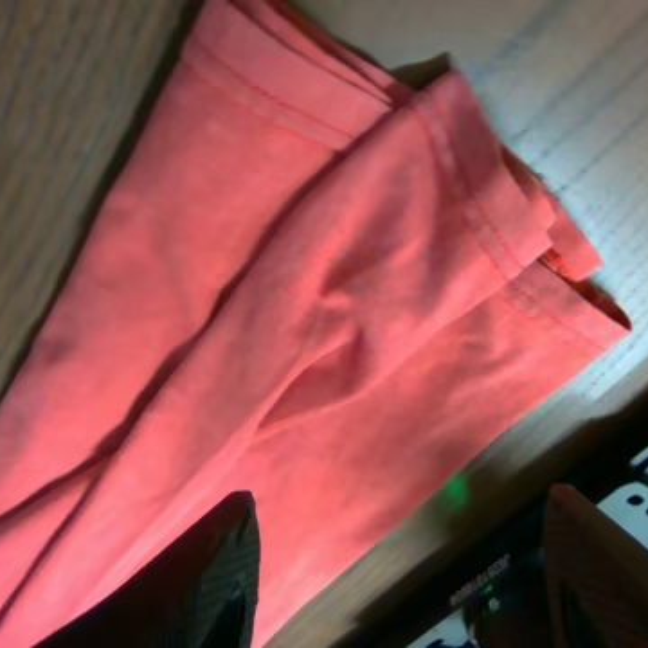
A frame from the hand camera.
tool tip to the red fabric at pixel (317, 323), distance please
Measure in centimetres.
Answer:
Close to 10.8 cm.
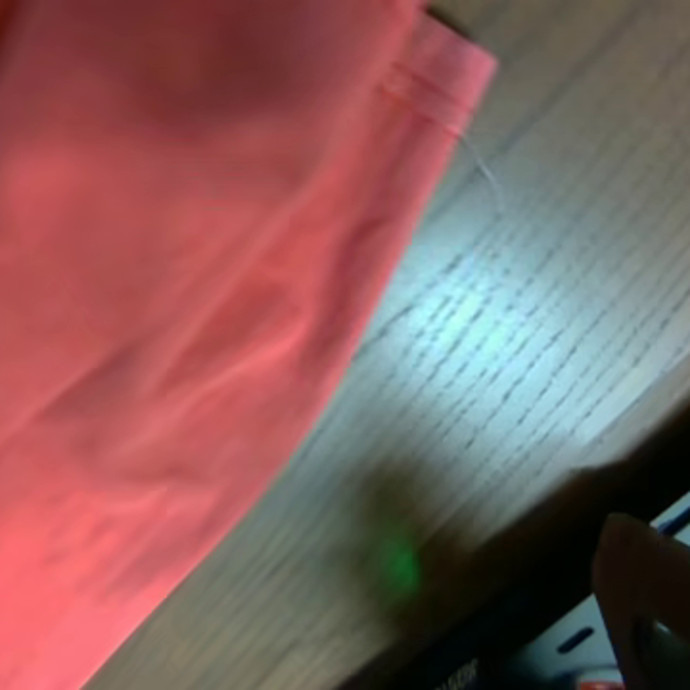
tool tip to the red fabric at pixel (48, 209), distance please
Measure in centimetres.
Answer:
Close to 11.0 cm.
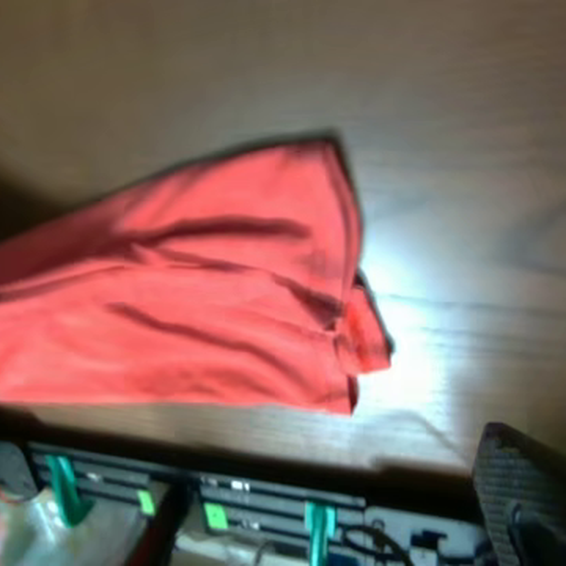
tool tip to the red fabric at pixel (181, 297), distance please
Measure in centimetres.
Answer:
Close to 25.3 cm.
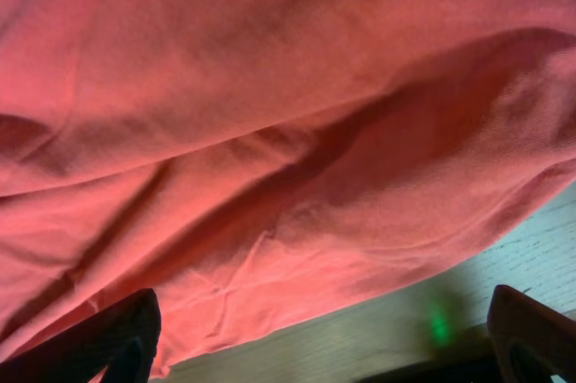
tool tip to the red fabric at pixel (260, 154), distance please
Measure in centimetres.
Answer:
Close to 11.3 cm.
